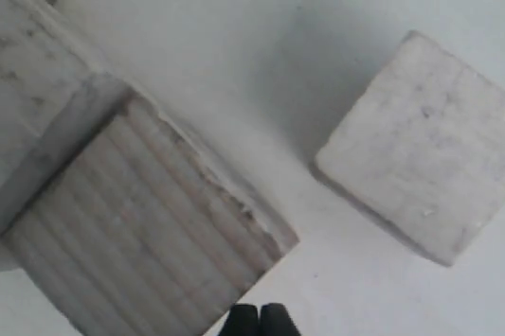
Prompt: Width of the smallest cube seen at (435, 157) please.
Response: 4.0 centimeters

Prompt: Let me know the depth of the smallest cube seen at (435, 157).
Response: 10.7 centimeters

